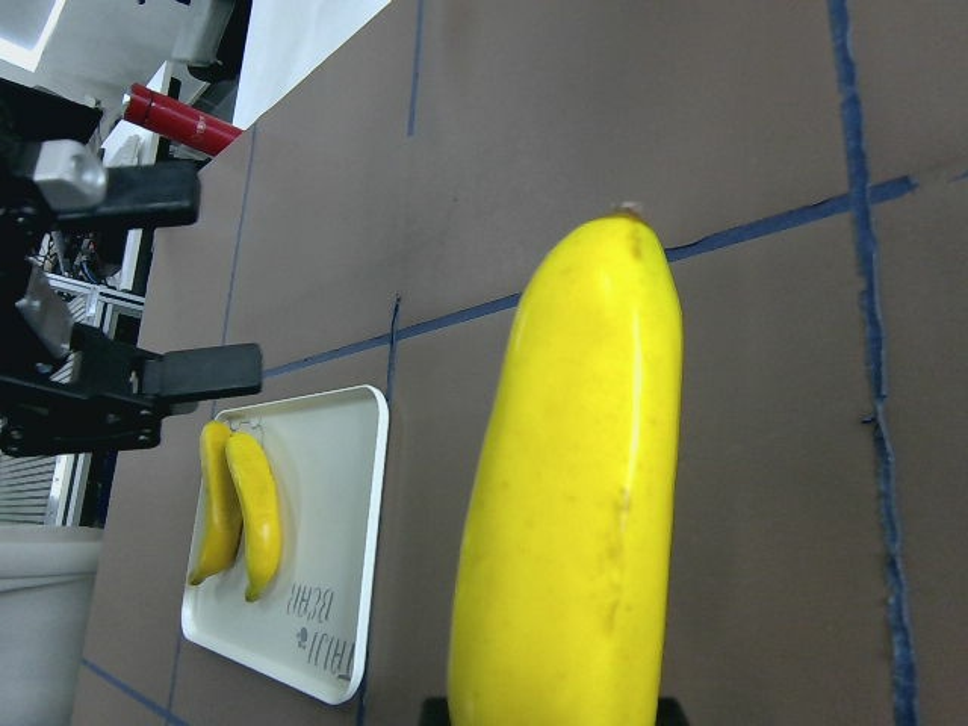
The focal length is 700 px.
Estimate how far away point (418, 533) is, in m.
0.554
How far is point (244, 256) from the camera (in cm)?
95.2
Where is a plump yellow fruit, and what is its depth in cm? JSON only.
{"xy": [563, 578], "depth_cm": 11.4}
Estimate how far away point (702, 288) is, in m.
0.407
